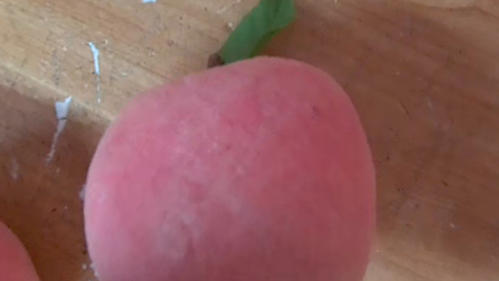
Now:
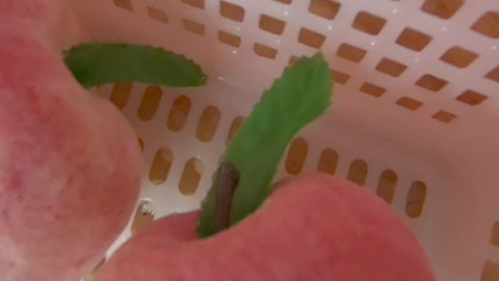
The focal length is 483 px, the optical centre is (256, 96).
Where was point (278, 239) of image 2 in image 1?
moved
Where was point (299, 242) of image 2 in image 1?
moved
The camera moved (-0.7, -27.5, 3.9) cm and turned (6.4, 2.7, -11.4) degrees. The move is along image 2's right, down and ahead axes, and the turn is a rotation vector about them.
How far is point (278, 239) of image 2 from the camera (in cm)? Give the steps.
Match in image 1: it moved, so can't triangulate
Estimated depth ≈ 7.3 cm
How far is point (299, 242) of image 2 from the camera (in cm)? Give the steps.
Match in image 1: it moved, so can't triangulate
Estimated depth ≈ 7.3 cm
